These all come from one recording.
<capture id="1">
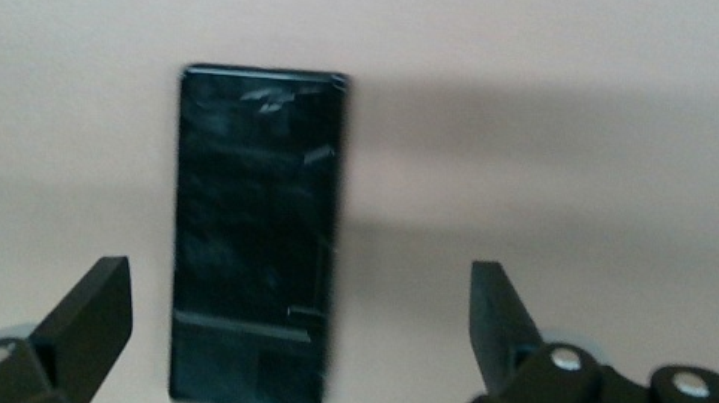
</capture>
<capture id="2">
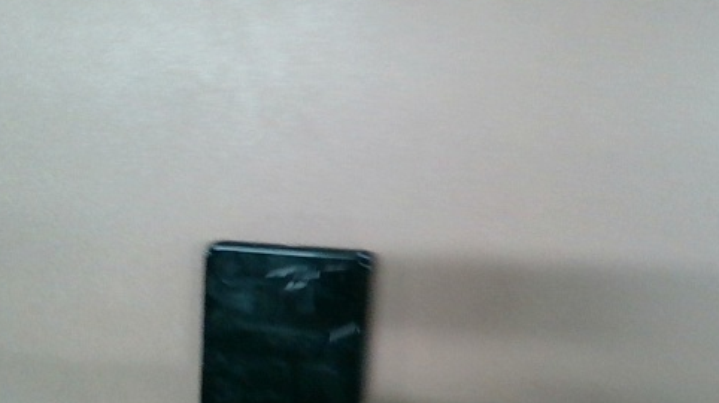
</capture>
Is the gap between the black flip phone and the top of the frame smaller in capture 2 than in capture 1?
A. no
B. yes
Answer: A. no
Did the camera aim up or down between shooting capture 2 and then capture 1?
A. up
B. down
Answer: B. down
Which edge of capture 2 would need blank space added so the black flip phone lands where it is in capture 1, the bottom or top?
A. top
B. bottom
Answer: B. bottom
